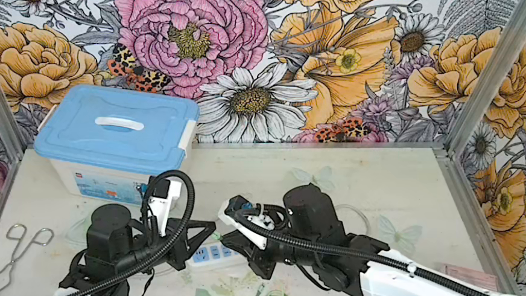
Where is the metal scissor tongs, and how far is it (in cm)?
(17, 231), 106.6 cm
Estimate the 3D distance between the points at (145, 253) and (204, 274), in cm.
29.6
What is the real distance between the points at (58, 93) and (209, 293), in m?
0.626
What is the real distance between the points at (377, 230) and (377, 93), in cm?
34.9
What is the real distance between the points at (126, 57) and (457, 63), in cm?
78.6
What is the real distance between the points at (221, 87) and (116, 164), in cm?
35.3
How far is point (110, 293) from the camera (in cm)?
64.5
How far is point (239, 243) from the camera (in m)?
0.749
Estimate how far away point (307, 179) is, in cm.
117.3
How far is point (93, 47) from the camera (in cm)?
105.5
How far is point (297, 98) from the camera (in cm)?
116.6
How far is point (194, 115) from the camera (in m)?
1.062
